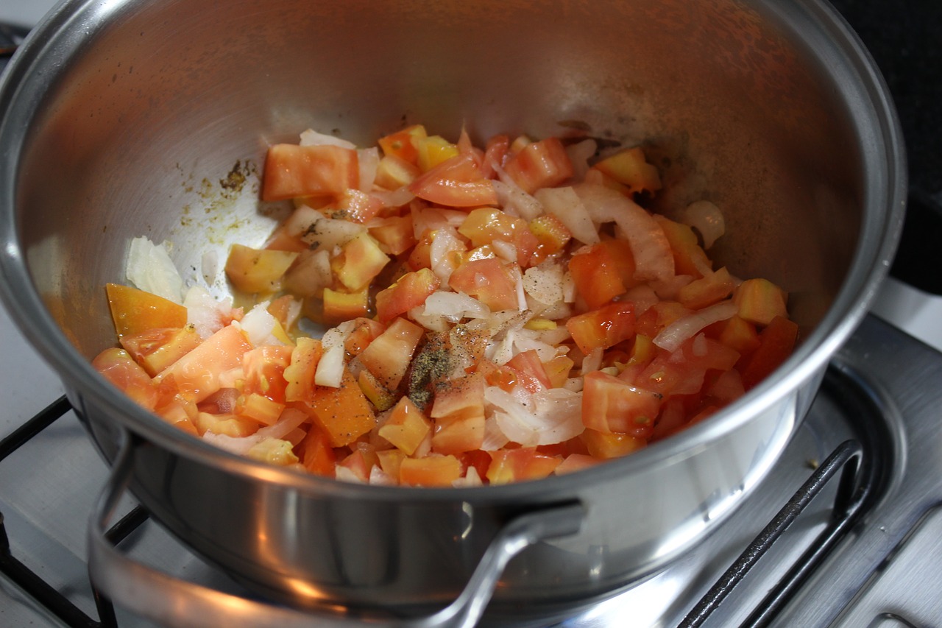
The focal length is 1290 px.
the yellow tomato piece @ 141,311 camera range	31 cm
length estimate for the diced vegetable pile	17 cm
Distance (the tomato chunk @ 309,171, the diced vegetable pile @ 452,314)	6 cm
